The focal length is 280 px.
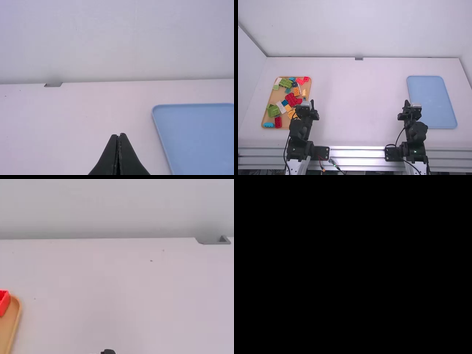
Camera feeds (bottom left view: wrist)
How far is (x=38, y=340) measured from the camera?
336 millimetres

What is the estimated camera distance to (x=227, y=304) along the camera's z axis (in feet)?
1.34

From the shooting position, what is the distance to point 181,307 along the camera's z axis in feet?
1.31

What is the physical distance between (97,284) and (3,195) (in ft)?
0.89

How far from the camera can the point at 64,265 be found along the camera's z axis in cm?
47.6

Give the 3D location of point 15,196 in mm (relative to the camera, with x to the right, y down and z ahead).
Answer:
(-200, -138, 533)

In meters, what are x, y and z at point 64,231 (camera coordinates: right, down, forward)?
(-0.112, -0.075, 0.582)

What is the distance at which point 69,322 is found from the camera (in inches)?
14.33

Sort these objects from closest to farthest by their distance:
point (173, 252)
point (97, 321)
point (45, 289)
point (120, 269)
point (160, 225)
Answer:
point (97, 321), point (45, 289), point (120, 269), point (173, 252), point (160, 225)

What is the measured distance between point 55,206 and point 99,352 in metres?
0.33

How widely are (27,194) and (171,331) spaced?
375 mm

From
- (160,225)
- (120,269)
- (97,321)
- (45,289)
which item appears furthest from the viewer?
(160,225)

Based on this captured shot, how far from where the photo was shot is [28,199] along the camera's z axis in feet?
1.76

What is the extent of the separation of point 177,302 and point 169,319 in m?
0.04

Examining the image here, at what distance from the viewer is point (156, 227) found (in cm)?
59.7

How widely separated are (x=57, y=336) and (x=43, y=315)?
4.3cm

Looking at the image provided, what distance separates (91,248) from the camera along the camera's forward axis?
53.1cm

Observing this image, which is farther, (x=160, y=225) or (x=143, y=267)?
(x=160, y=225)

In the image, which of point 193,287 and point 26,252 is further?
point 26,252

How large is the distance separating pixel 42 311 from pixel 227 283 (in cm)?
28.9

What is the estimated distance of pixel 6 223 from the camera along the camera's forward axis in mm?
560

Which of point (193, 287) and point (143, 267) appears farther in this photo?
point (143, 267)

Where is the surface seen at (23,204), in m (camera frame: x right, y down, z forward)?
(-0.186, -0.125, 0.543)
